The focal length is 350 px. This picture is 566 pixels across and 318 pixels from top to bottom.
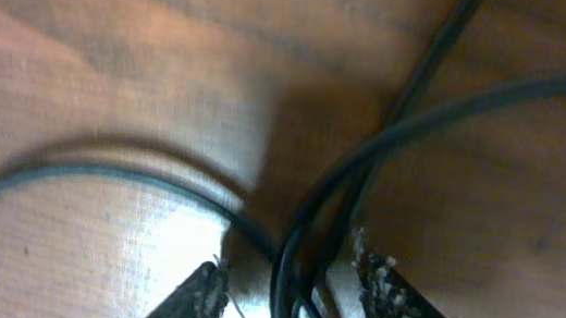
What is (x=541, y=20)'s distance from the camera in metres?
0.080

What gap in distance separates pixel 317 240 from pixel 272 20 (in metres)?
0.058

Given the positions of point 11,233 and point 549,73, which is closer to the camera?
point 549,73

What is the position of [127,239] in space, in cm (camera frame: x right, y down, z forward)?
(-4.6, 2.4, 10.5)

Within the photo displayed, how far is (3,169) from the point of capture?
0.108 m

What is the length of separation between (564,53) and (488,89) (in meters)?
0.018

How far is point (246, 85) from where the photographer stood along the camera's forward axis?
93 millimetres

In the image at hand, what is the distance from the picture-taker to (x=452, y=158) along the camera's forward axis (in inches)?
3.46

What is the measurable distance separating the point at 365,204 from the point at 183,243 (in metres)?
0.053

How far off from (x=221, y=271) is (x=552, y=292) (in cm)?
8.9

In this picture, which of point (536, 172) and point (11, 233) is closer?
point (536, 172)

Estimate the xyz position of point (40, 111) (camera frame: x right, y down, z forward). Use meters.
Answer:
(-0.070, -0.014, 0.103)

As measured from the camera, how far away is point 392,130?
0.089 m

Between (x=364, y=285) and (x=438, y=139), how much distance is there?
44 millimetres

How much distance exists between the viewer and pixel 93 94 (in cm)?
10.0

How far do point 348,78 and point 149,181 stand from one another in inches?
2.43

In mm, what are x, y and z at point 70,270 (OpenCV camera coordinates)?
(-67, 35, 110)

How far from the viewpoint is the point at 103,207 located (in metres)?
0.105

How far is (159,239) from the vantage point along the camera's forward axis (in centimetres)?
10.3

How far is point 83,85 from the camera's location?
0.100m
